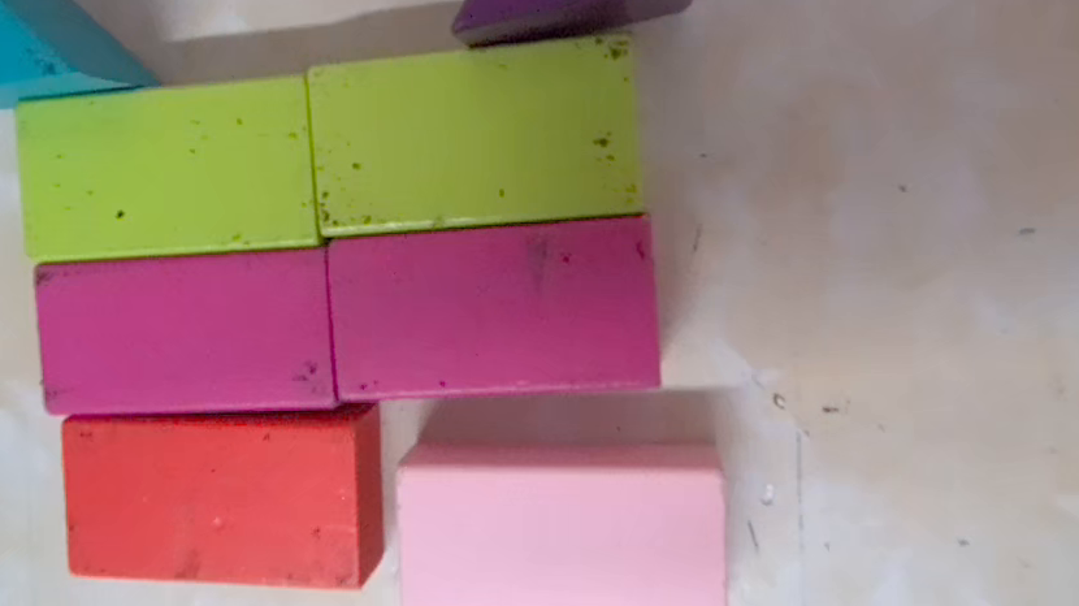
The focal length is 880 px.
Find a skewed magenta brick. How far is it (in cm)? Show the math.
Pixel: (475, 312)
Endpoints: (333, 325), (657, 301)
Size in the image = sqrt((657 - 333)**2 + (325 - 301)**2) = 325 px
Physical size ~ 6.0 cm
Depth = focal length * physical size / size in the image = 880 * 6.0 / 325 = 16.2 cm
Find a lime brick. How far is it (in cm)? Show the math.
Pixel: (466, 138)
Endpoints: (313, 150), (637, 123)
Size in the image = sqrt((637 - 313)**2 + (150 - 123)**2) = 325 px
Physical size ~ 5.9 cm
Depth = focal length * physical size / size in the image = 880 * 5.9 / 325 = 16.0 cm
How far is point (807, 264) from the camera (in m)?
0.165
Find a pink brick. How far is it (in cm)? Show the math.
Pixel: (544, 540)
Endpoints: (399, 542), (723, 542)
Size in the image = 723 - 399 = 324 px
Physical size ~ 5.9 cm
Depth = focal length * physical size / size in the image = 880 * 5.9 / 324 = 16.0 cm
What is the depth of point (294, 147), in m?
0.163
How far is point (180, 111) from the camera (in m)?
0.166
